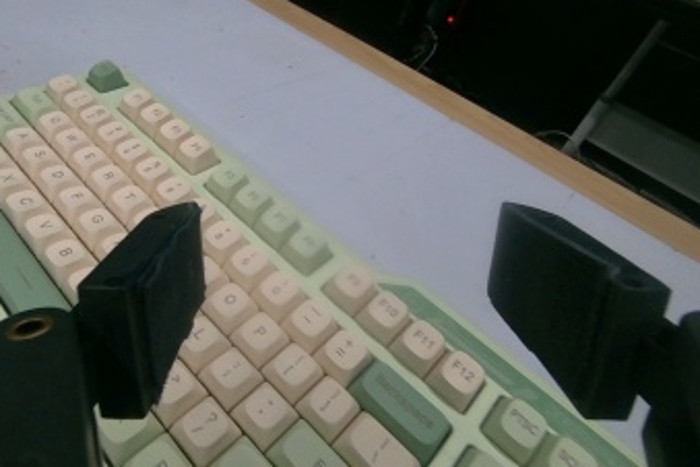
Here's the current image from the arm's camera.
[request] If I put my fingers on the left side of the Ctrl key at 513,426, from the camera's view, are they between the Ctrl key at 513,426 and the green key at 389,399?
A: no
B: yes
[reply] B
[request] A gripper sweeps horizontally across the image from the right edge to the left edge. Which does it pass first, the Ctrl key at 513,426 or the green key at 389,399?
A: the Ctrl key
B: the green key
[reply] A
